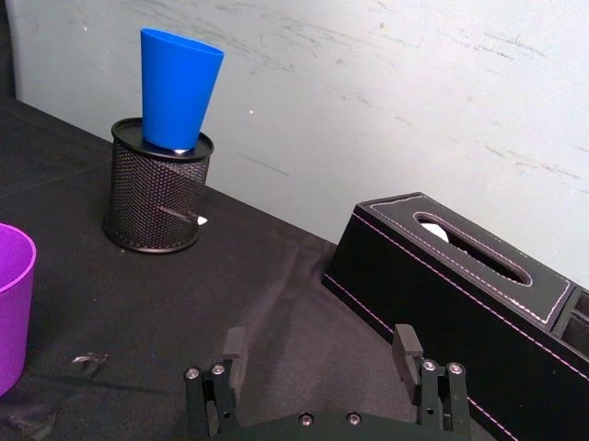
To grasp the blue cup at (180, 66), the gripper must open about 2.0 inches.
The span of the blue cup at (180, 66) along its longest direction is 3.6 inches.
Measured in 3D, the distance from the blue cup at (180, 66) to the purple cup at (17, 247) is 6.2 inches.
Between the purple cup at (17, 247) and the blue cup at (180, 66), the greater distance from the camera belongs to the blue cup.
